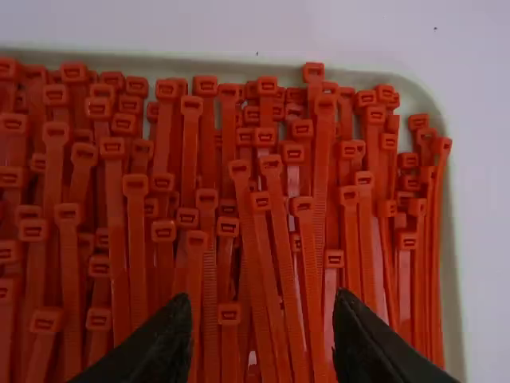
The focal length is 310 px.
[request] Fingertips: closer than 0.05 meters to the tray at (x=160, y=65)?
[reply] No
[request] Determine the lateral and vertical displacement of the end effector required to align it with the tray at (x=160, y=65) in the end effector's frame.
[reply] Left: 0.045 meters / up: 0.064 meters
